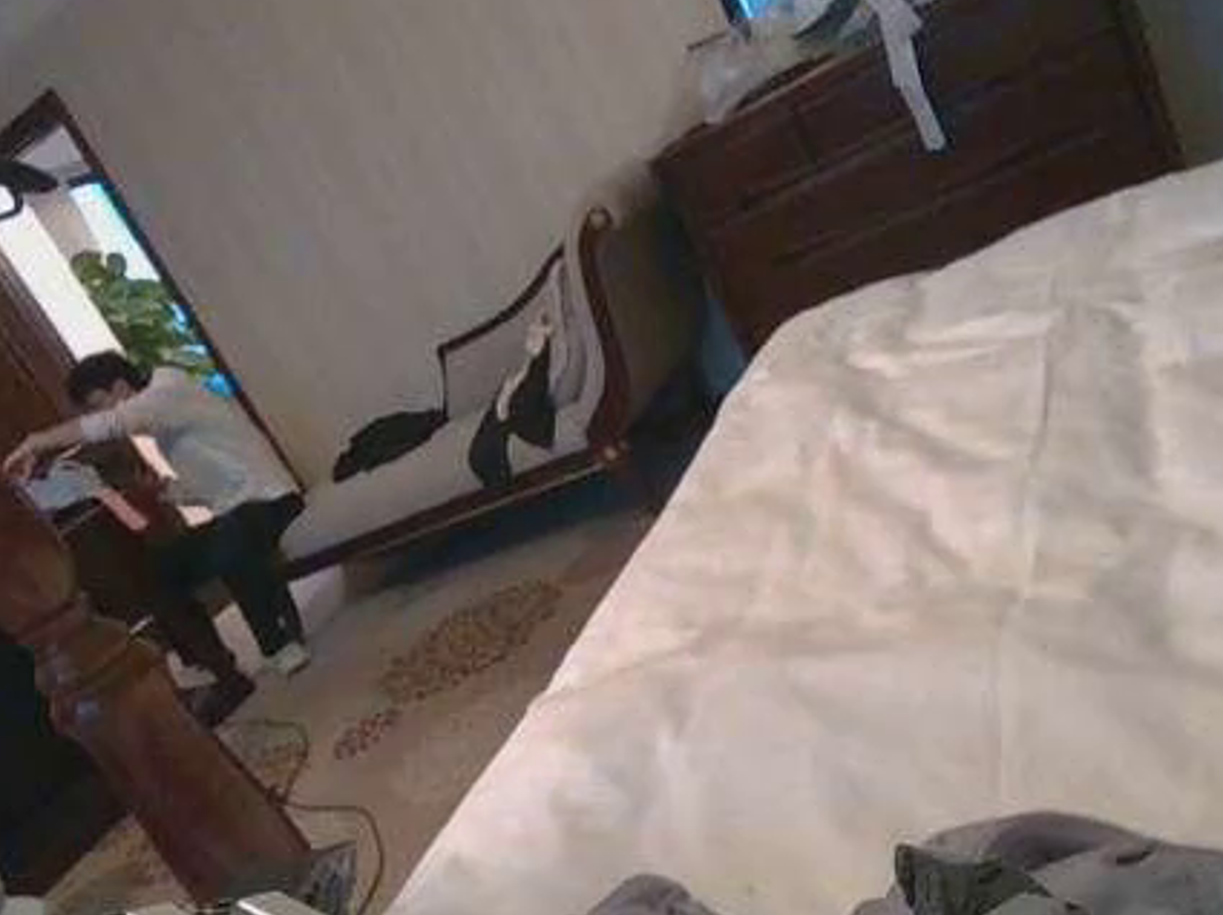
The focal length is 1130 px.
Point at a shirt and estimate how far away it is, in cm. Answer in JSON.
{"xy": [225, 461], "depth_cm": 379.9}
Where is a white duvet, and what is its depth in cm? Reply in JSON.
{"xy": [1109, 519], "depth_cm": 72.8}
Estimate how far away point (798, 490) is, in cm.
106.7
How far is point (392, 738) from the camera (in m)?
2.796
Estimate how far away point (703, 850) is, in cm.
64.3
